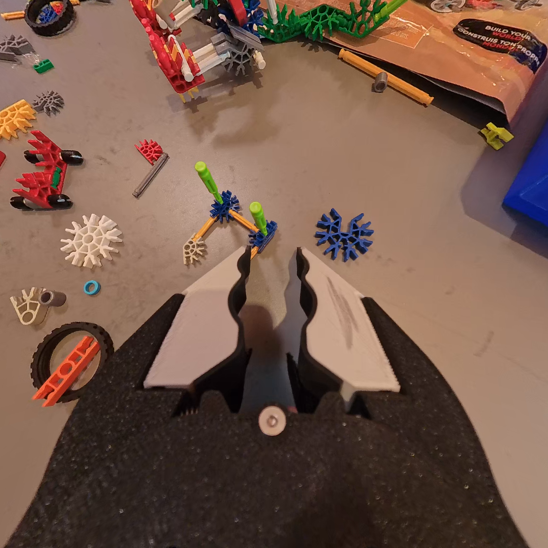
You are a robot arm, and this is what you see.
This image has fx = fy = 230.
Input: please estimate depth for the brown bag seen at (444, 38)
Output: Looks like 0.174 m.
Input: Depth reading at the grey table seen at (356, 166)?
Output: Somewhere near 0.172 m.
Input: Estimate the distance from the camera to the loose blue connector seen at (344, 234).
Output: Roughly 0.154 m from the viewpoint.
Input: What's the z-distance of the white snowflake connector seen at (91, 240) from the camera?
Output: Depth: 0.161 m.
